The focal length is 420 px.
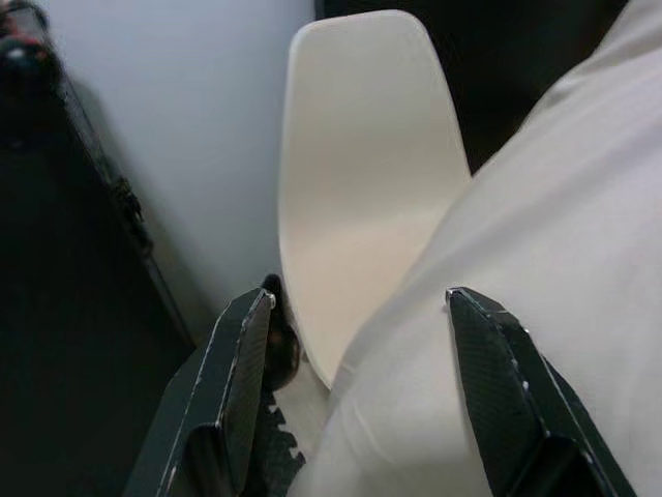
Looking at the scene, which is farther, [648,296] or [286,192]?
[286,192]

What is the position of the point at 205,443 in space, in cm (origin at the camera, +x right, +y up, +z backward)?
(-2.0, -3.2, -6.9)

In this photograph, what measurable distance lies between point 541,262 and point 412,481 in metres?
0.065

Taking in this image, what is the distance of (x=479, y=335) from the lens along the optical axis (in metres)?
0.091

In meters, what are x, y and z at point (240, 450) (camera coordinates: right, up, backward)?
(-0.017, -0.039, -0.081)

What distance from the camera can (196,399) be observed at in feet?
0.234

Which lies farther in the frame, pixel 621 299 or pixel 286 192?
pixel 286 192

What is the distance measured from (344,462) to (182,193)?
0.752 meters

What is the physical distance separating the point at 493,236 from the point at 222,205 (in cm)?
75.7

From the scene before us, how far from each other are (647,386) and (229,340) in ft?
0.279

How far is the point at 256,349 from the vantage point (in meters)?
0.099

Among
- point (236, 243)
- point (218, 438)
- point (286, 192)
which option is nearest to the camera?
point (218, 438)

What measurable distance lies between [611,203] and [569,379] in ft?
0.162

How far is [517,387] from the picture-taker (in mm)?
75

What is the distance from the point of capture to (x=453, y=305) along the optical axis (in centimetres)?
10.9

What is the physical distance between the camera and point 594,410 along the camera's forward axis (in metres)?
0.085

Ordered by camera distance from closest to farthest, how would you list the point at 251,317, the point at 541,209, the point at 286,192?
the point at 251,317
the point at 541,209
the point at 286,192

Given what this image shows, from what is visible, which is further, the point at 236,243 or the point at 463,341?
the point at 236,243

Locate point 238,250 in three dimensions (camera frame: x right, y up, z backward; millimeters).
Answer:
(-195, -5, -897)

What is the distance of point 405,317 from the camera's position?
0.133 meters

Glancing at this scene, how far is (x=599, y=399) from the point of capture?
8.6cm

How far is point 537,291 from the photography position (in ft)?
0.351
